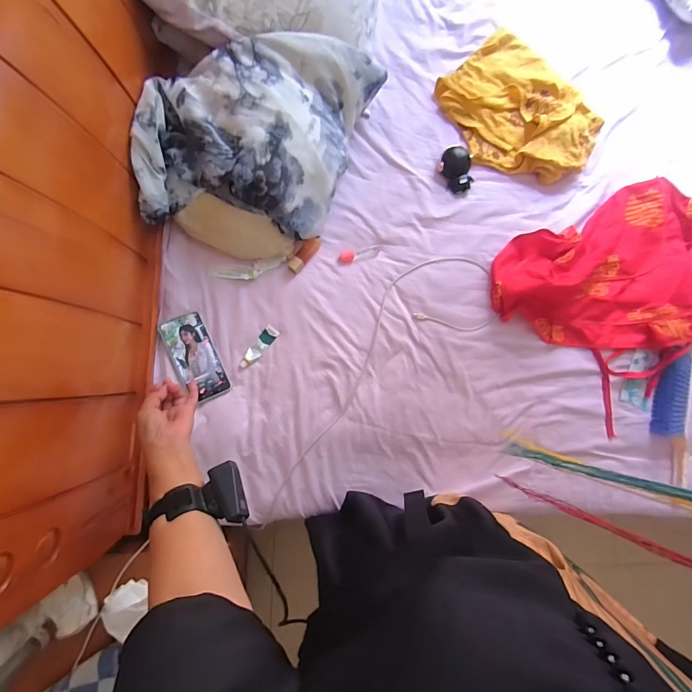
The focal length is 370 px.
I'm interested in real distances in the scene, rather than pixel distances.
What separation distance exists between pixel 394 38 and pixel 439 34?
0.11m

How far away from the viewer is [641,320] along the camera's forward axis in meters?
0.78

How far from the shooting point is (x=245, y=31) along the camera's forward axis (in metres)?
0.64

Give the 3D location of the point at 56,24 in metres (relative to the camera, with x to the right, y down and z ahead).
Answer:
(-0.361, -0.401, 0.459)

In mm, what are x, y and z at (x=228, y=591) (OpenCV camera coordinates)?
(-117, 245, 368)

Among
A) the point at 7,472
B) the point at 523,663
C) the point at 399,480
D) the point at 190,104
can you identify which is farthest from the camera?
the point at 399,480

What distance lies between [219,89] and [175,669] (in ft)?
2.49

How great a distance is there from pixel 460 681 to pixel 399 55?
40.72 inches

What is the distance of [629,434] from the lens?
2.655 feet

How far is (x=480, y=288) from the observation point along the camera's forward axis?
2.550ft

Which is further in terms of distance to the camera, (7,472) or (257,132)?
(257,132)

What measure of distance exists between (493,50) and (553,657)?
105.6cm

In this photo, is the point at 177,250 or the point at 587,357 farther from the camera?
the point at 587,357

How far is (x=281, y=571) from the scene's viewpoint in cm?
116.0

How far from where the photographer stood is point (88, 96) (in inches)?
20.78

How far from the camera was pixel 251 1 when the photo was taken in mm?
632

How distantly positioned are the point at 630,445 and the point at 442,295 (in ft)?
1.76

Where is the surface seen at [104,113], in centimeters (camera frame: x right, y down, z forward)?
(-36.6, -35.1, 55.7)

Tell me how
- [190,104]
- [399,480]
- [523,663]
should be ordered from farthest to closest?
[399,480] → [190,104] → [523,663]

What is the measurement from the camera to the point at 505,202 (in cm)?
80.3

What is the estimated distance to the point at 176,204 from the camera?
65.4 centimetres

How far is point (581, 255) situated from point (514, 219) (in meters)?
0.15

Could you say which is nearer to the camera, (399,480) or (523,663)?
(523,663)
